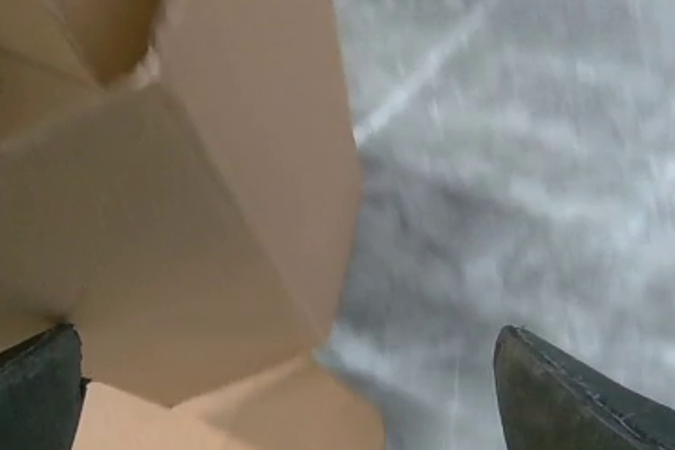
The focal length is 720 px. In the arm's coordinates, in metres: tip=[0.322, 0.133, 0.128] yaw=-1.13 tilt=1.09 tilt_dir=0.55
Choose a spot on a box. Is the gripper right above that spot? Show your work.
Box: pixel (105, 112)
Where the gripper would land: (365, 368)
Offset right in the image ≈ -0.008 m
Offset up in the image ≈ 0.025 m
Image right, in the arm's axes = (cos(yaw), sin(yaw)) = (cos(-1.13), sin(-1.13)) = (0.427, -0.904)
Image up, in the arm's axes = (-sin(yaw), cos(yaw)) = (0.904, 0.427)
Move = offset right * image right + offset up * image up = -0.008 * (0.427, -0.904) + 0.025 * (0.904, 0.427) = (0.019, 0.018) m
New position = tip + move = (0.322, 0.133) + (0.019, 0.018) = (0.341, 0.151) m
Length of the move = sqrt(0.019^2 + 0.018^2) = 0.026 m
Lined up (within 0.02 m)? 0.026 >= 0.02, so no
